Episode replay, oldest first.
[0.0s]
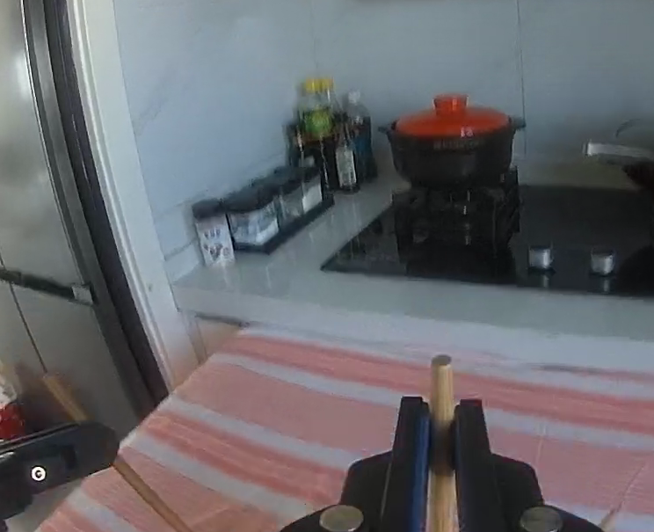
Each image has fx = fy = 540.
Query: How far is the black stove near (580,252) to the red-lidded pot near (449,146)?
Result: 25.9cm
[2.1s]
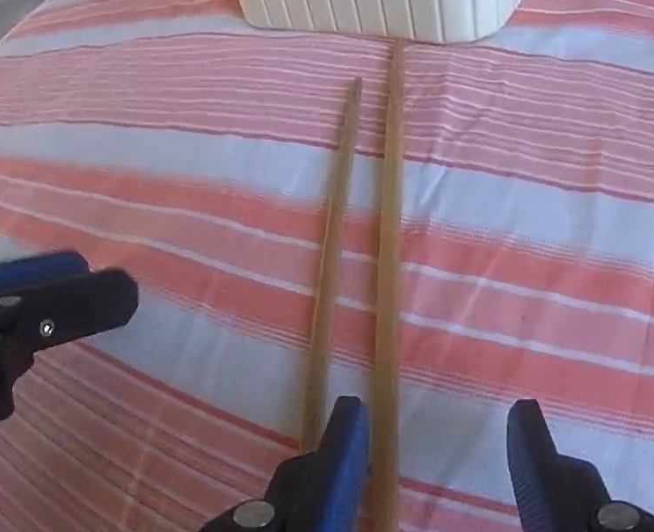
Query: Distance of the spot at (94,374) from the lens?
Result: 17.4cm
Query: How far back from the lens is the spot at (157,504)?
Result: 14.0cm
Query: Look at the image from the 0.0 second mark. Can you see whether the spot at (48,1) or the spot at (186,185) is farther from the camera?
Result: the spot at (186,185)
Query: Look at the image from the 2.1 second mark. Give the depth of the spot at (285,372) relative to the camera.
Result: 15.6cm
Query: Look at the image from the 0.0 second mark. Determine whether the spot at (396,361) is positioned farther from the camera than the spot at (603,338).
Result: yes
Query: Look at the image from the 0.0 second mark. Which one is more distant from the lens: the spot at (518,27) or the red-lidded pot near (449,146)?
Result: the spot at (518,27)
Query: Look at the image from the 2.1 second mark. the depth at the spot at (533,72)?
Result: 21.0cm
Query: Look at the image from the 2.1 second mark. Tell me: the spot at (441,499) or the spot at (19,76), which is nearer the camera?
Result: the spot at (441,499)
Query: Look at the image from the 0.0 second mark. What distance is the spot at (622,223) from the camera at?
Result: 80.7cm
